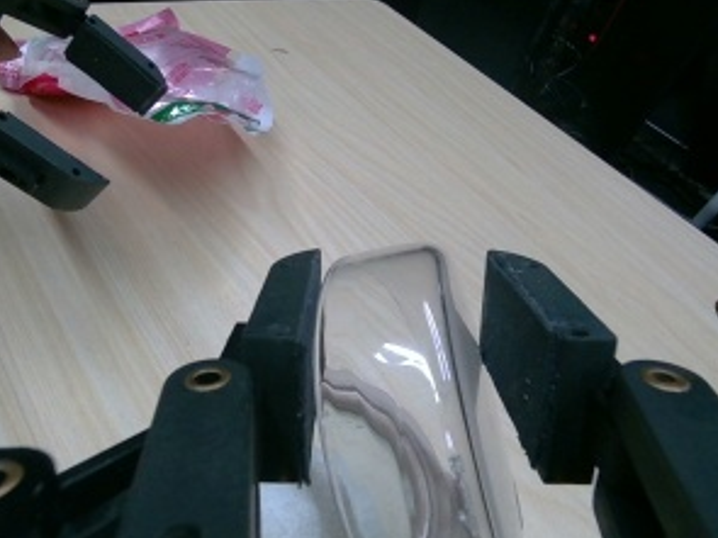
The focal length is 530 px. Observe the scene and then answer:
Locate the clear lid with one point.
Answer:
(390,371)

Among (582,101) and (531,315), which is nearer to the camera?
(531,315)

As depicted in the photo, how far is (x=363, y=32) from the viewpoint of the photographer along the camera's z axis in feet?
1.919

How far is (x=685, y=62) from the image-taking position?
1392mm

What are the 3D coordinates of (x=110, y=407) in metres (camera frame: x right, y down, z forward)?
(-0.109, 0.061, 0.232)

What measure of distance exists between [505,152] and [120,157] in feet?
1.064

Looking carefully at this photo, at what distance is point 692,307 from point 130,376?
0.387m

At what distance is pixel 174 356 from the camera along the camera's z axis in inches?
10.12

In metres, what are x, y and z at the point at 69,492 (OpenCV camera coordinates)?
(-0.034, 0.026, 0.062)

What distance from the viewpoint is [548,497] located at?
259 mm

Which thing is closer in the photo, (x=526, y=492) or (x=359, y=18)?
(x=526, y=492)

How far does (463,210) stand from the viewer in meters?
0.403

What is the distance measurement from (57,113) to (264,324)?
0.358 meters

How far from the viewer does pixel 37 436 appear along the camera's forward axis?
0.217 metres

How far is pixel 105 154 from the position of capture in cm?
34.1

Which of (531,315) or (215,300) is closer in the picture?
(531,315)

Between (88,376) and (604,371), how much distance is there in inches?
9.07

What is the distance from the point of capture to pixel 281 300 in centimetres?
8.4
